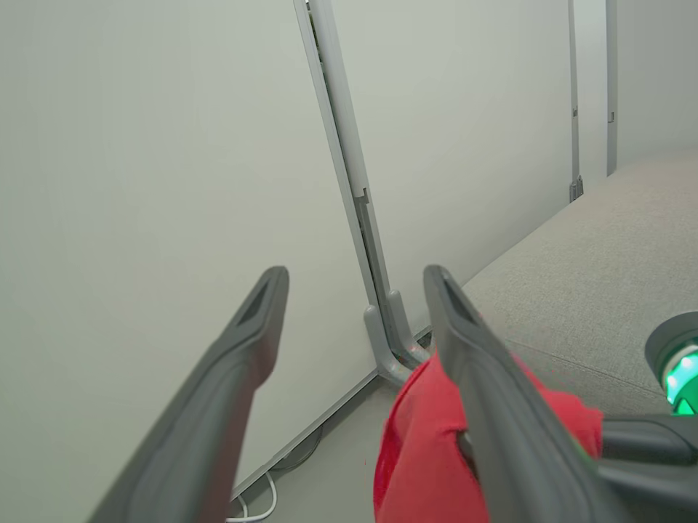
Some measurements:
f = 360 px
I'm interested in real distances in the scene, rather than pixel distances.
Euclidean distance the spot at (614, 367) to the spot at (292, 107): 23.8 inches
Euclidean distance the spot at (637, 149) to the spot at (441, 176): 32.3 inches
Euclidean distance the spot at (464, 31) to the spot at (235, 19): 23.5 inches
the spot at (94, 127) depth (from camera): 18.2 inches
